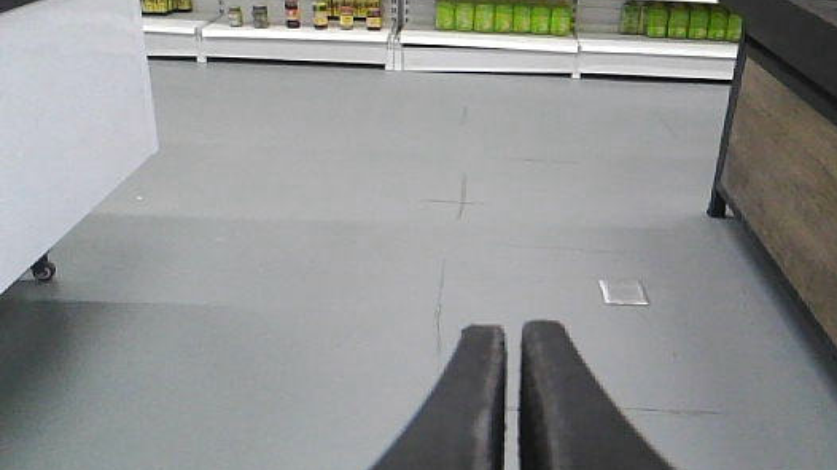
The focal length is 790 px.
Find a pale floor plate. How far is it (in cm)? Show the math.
Position in the image: (624, 293)
Endpoints: (600, 292), (644, 294)
Size in the image = sqrt((644 - 600)^2 + (294 - 292)^2) = 44 px
Real size ≈ 11.5 cm
Distance from the camera = focal length * real size / size in the image = 790 * 11.5 / 44 = 206.5 cm
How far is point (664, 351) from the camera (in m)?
1.820
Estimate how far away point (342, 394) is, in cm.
163.0
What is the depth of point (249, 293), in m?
1.974
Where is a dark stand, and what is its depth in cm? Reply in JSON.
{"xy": [802, 227], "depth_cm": 183.1}
